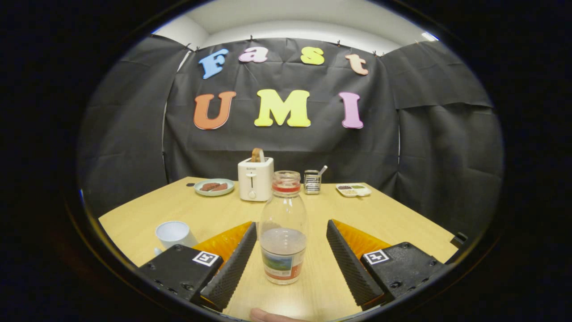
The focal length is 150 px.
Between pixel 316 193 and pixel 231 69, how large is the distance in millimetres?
1111

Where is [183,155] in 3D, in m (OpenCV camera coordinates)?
(-0.731, -0.088, 0.809)

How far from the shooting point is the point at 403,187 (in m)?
0.827

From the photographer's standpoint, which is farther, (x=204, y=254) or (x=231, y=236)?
(x=231, y=236)

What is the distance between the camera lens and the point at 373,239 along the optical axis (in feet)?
0.301

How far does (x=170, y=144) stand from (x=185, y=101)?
0.375 metres

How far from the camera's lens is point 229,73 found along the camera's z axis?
78.2cm

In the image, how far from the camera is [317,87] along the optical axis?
2.667 feet

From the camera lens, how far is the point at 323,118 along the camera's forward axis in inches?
32.03

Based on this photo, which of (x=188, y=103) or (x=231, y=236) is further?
(x=188, y=103)

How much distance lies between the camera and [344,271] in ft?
0.252

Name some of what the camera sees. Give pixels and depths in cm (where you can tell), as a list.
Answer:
- toaster [255,179]: 49.6 cm
- white cup [174,234]
- wooden table [393,219]: 35.7 cm
- glossy orange ribbed panel [224,241]: 9.8 cm
- small square black-and-white marker [205,258]: 6.2 cm
- bottle [283,228]: 14.5 cm

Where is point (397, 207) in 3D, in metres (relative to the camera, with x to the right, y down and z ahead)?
(0.416, 0.181, 0.435)

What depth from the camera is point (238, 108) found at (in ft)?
2.619

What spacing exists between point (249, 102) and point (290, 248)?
0.901 m

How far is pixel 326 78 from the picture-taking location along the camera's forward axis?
0.812 m

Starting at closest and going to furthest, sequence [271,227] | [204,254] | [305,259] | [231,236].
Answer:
[204,254], [231,236], [271,227], [305,259]

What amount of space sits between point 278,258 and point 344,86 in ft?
3.543
